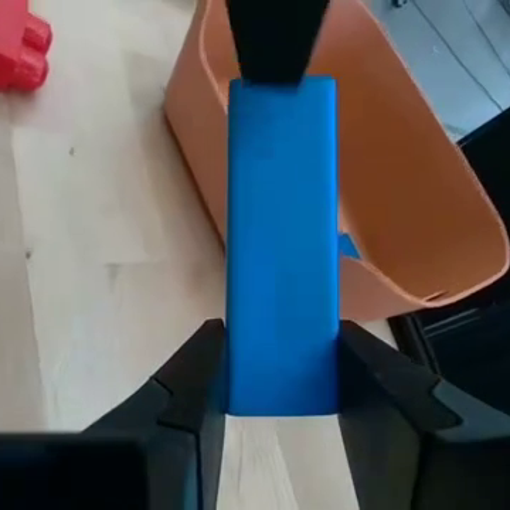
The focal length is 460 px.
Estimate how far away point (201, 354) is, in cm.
8.3
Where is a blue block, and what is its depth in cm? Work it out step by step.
Pixel: (281, 221)
Endpoints: (227, 246), (337, 246)
Size in pixels = 337 - 227 = 110 px
Actual size ≈ 2.4 cm
Depth = focal length * actual size / size in pixels = 460 * 2.4 / 110 = 10.0 cm
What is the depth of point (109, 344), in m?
0.267
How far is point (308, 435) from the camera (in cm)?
31.6
